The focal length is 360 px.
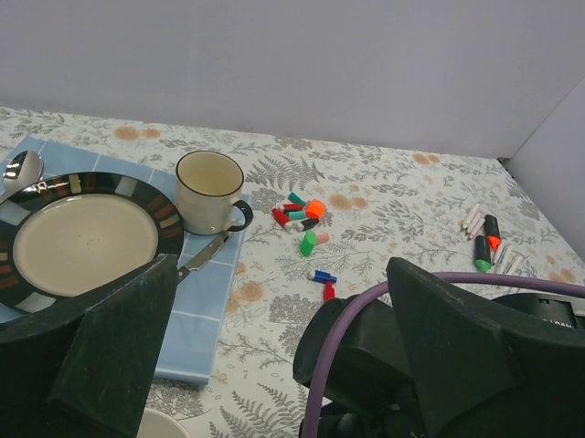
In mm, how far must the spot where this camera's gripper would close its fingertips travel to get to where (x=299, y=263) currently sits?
376

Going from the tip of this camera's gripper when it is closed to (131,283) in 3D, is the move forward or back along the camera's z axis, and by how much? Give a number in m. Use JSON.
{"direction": "back", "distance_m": 0.041}

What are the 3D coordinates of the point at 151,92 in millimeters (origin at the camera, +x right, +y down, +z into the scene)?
(-235, -228, 625)

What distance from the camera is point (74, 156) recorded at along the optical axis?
0.527 meters

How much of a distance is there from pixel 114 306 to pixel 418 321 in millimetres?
92

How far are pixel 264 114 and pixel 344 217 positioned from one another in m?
0.261

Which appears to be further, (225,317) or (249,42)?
(249,42)

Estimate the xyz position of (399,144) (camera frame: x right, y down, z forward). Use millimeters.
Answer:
(263, -179, 821)

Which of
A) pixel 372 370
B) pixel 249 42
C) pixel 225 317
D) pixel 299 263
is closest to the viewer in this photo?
pixel 372 370

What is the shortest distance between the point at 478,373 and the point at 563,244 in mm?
842

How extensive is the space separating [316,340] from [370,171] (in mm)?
569

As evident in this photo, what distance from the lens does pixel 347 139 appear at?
782mm

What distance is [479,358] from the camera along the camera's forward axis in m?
0.080

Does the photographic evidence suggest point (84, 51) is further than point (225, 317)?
Yes

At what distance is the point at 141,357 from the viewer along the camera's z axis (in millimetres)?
113

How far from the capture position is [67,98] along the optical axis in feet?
1.979

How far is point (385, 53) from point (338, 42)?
0.095 metres

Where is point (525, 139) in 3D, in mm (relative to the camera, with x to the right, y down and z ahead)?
(600, -208, 887)

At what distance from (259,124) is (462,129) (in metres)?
0.477

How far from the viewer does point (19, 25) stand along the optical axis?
514 millimetres

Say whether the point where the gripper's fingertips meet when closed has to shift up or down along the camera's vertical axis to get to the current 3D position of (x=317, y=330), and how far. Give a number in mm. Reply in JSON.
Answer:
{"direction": "down", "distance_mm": 46}

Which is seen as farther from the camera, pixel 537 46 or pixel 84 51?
pixel 537 46

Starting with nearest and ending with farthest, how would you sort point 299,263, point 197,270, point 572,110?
point 197,270, point 299,263, point 572,110

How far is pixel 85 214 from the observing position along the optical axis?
0.465 meters

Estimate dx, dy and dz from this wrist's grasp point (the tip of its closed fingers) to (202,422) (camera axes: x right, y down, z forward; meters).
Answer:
(-0.082, 0.183, 0.207)

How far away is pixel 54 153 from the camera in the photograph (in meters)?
0.525

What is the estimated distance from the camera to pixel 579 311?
0.177 meters
